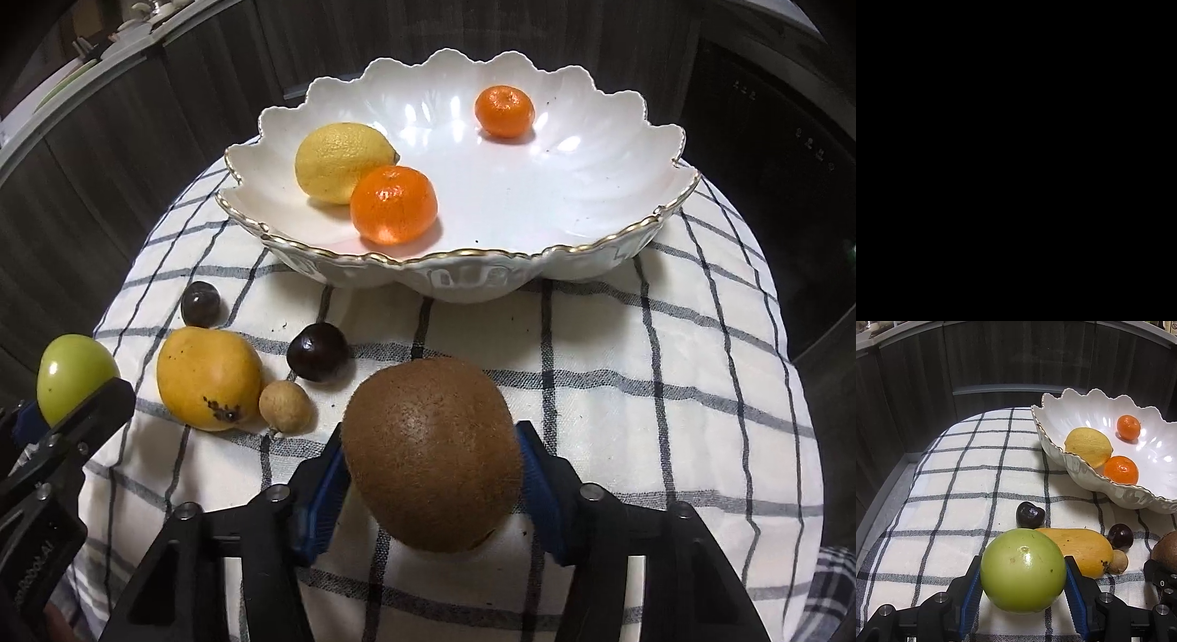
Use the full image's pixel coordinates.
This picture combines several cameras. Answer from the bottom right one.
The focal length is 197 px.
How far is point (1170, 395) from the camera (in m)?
0.59
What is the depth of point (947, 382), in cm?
68.5
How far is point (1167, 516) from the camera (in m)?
0.21
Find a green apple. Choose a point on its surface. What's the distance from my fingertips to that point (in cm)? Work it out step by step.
Where the fingertips would meet: pixel (1022, 561), depth ≈ 13.1 cm
Green apple: pixel (1023, 571), depth ≈ 8.5 cm
Forward = object depth - fingertip depth = 8.5 - 13.1 = -4.6 cm
Right of the fingertips ≈ 0.0 cm
Down from the fingertips ≈ -0.8 cm
Distance = √(forward² + right² + down²) = √((-4.6)² + 0.0² + (-0.8)²) = 4.7 cm
